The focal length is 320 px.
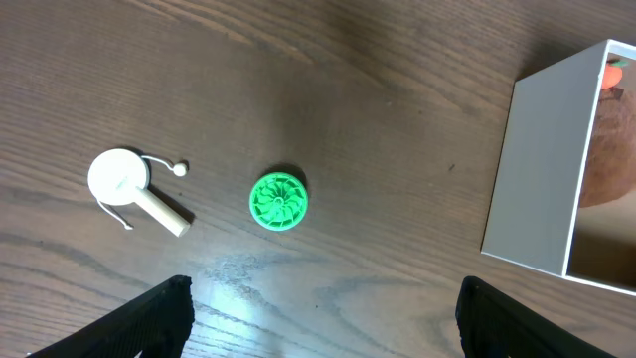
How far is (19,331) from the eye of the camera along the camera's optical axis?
28.3 centimetres

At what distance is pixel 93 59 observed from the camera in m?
0.297

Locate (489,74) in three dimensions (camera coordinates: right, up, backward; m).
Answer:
(0.180, 0.112, -0.341)

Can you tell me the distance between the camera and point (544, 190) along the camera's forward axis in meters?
0.269

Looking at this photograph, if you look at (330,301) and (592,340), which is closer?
(330,301)

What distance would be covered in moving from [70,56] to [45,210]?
143mm

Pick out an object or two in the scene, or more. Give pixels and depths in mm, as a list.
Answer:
- box (542, 170): 277 mm

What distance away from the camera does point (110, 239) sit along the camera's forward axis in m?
0.294

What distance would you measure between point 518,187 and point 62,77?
0.436 metres

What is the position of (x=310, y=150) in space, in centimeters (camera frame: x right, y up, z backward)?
(-0.9, 2.8, -31.7)

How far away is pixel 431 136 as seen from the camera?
33.2cm

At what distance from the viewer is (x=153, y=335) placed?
78 mm

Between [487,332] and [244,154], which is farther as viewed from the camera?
[244,154]

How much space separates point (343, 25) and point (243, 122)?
0.140 meters

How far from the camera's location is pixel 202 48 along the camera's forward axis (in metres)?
0.308

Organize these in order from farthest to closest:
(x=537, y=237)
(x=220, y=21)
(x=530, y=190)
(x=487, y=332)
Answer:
(x=220, y=21) > (x=530, y=190) > (x=537, y=237) > (x=487, y=332)

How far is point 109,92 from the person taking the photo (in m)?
0.297

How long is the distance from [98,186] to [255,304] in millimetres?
178
